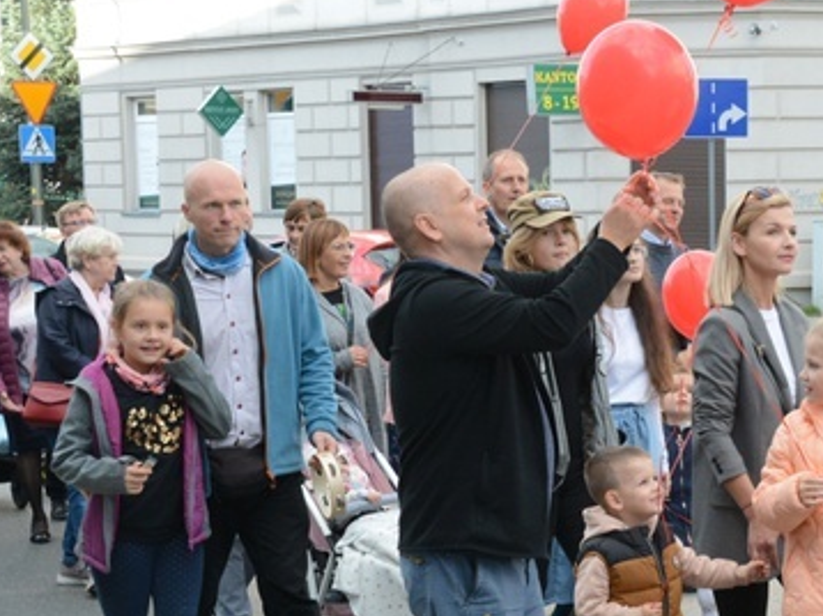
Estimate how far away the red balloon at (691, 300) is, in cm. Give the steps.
Edge pixels: (697, 249), (686, 339)
Real size ≈ 38.3 cm
Size in the image = √((697 − 686)² + (339 − 249)²) = 91 px
Focal length ≈ 1880 px
Distance from the camera = focal length × real size ÷ size in the image = 1880 × 38.3 ÷ 91 = 791.3 cm
